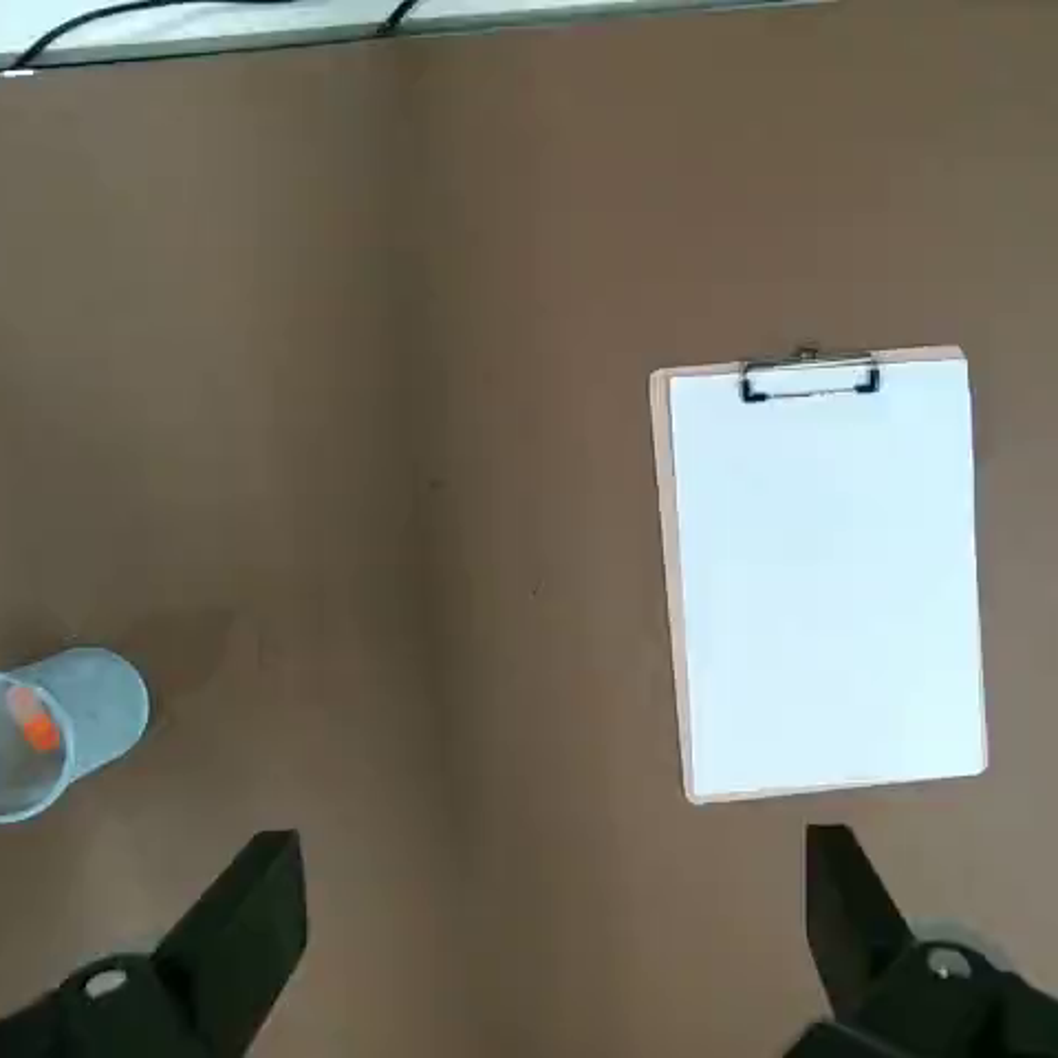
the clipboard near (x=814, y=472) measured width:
221 mm
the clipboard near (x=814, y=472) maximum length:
315 mm
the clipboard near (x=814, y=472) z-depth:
596 mm
